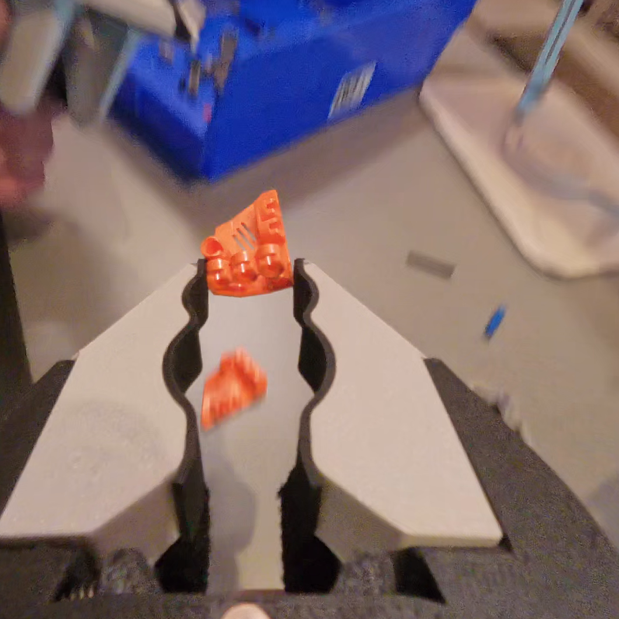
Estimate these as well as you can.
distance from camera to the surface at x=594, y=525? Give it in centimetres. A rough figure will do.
Close to 7 cm.
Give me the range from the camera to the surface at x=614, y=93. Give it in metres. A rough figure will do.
The camera is 0.54 m from the surface at x=614, y=93.
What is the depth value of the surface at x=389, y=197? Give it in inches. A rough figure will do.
The surface at x=389, y=197 sits about 14 in away.
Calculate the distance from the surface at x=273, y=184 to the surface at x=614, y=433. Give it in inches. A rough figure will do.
Around 10 in, point to point.
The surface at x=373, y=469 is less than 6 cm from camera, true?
No.
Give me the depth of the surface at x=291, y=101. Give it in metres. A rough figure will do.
Roughly 0.31 m.
